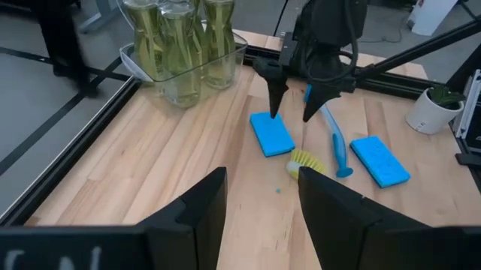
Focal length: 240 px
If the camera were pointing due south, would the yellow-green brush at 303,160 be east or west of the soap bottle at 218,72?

West

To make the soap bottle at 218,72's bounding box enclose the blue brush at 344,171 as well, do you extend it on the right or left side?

Right

